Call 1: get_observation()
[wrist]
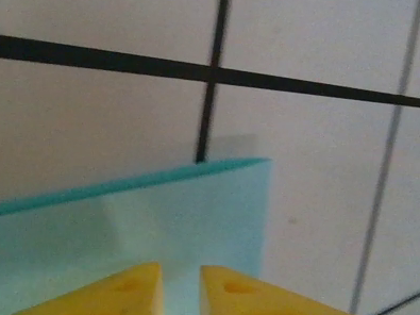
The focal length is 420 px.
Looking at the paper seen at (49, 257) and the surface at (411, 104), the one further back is the surface at (411, 104).
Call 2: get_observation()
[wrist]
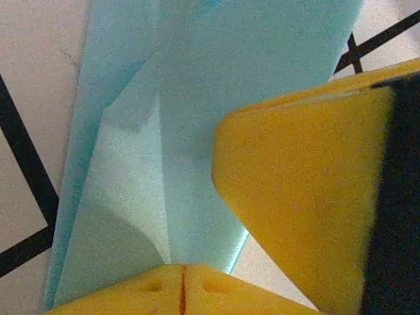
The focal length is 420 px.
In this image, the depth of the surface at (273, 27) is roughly 0.104 m.
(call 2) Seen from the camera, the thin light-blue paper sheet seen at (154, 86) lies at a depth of 0.089 m.
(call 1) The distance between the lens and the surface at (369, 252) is 0.185 m.
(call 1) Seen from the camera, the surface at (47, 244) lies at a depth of 0.084 m.
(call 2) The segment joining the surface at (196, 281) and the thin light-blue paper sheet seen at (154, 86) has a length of 0.040 m.
